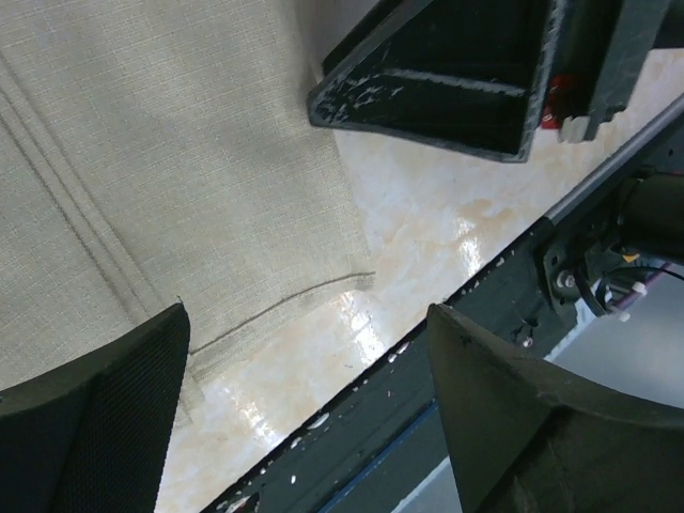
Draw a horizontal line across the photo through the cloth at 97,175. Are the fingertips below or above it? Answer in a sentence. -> The fingertips appear below the cloth at 97,175 in the photo.
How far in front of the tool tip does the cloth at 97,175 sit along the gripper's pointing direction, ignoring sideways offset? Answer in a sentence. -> In the pointing direction, the distance still to close between the jaws and the cloth at 97,175 is 5.4 centimetres.
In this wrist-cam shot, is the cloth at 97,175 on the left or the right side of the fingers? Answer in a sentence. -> The cloth at 97,175 lies to the gripper's left.
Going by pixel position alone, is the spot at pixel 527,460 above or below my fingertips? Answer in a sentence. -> In the photo, the spot at pixel 527,460 is below the fingertips.
